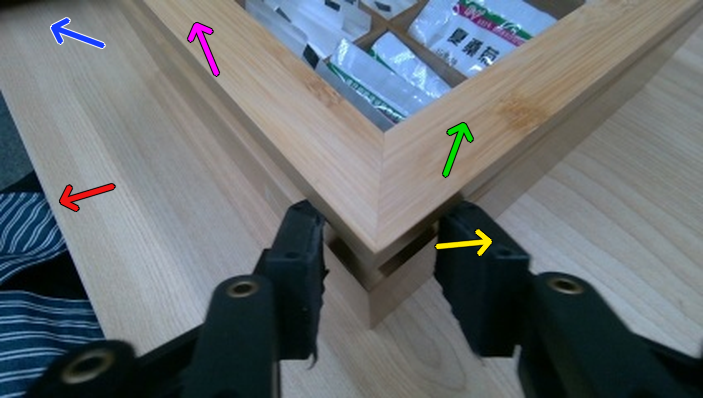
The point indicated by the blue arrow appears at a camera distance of 28.1 cm.
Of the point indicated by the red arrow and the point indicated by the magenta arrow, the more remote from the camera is the point indicated by the red arrow.
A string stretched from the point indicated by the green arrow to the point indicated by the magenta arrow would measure 8.7 cm.
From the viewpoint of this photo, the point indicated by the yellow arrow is 7.4 cm away.
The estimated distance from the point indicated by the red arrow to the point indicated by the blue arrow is 16.9 cm.
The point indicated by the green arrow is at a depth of 8.8 cm.
